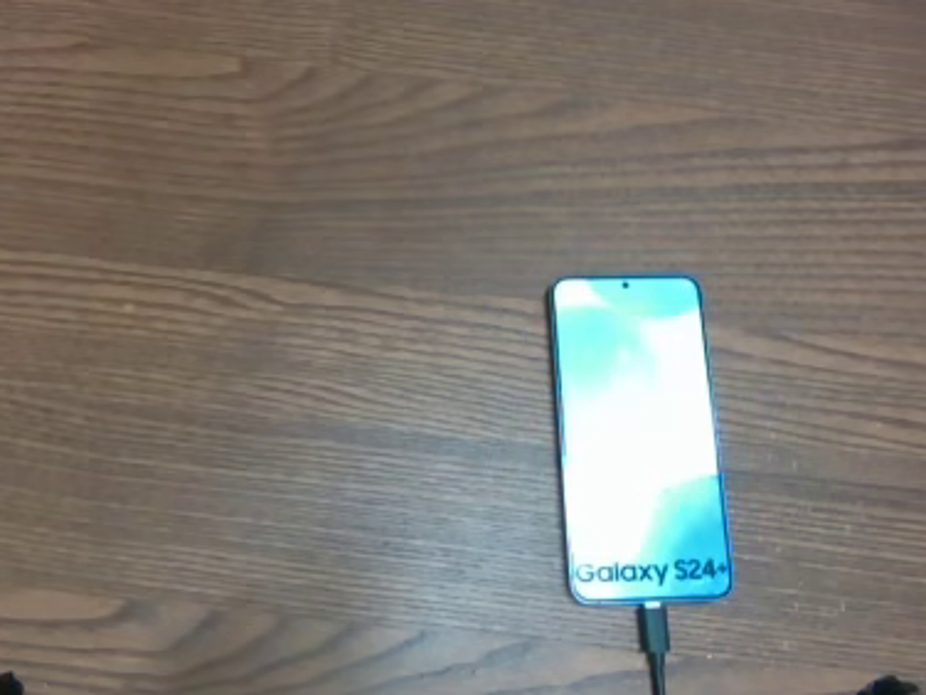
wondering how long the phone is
Approximately 15.6 cm.
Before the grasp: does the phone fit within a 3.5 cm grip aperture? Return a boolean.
False
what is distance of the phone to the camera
Approximately 36.9 cm.
